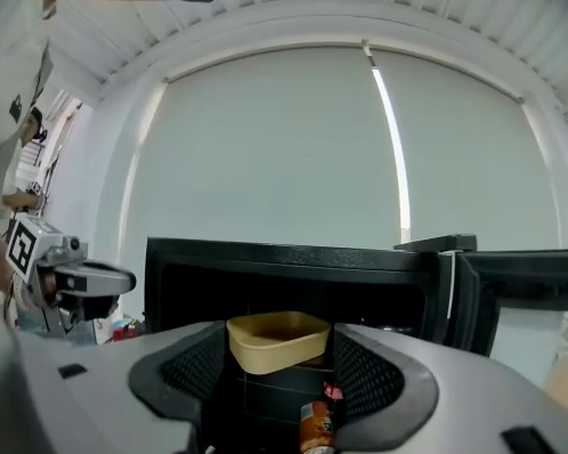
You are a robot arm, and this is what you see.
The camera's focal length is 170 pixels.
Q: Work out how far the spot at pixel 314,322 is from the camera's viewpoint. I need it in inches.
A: 11.7 in
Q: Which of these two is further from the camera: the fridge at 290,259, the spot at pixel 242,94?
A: the spot at pixel 242,94
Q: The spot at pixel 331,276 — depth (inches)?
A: 6.4 in
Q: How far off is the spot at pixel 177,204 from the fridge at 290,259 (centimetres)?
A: 98.1 cm
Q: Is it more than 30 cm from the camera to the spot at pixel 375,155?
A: yes
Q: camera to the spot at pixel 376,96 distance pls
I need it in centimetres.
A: 83.4 cm
